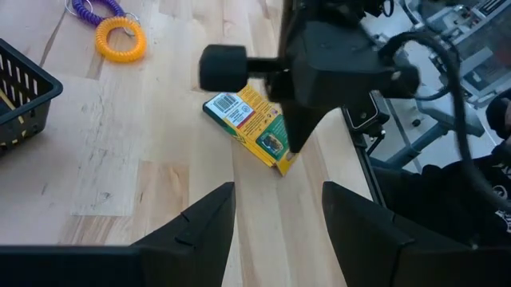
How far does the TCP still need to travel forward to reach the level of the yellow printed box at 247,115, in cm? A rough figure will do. 19
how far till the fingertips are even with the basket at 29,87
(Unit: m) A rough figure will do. 0.08
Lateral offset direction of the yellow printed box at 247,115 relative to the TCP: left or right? left
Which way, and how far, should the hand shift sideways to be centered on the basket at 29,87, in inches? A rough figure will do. left: 7
